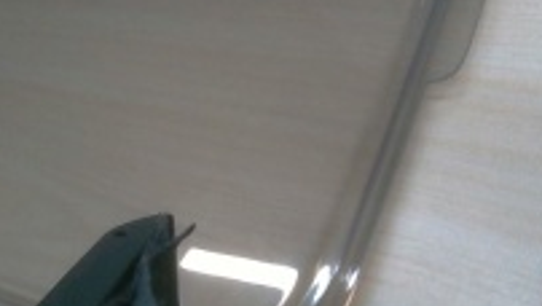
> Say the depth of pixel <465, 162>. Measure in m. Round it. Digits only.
0.15
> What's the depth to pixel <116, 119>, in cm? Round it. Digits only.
21
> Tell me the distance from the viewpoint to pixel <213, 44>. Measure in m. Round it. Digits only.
0.21
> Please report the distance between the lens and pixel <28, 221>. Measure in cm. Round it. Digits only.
20
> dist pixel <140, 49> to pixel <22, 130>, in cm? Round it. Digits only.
5
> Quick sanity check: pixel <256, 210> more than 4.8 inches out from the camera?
yep
